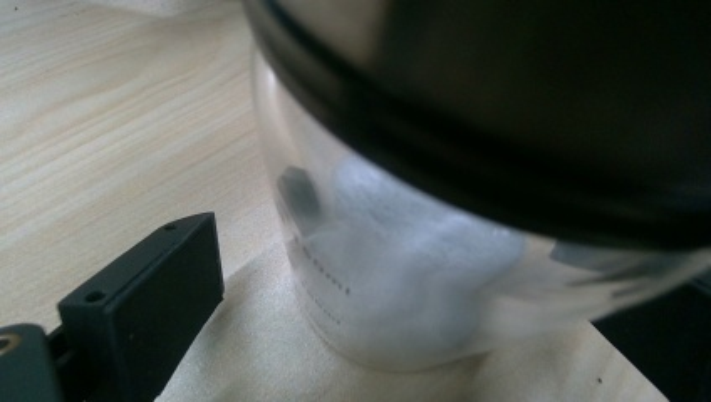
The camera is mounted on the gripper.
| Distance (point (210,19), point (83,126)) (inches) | 3.1 |
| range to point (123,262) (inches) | 2.5 |
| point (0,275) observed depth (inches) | 4.1 |
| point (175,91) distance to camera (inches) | 5.9 |
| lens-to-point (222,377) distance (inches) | 4.0 |
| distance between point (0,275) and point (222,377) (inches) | 2.8 |
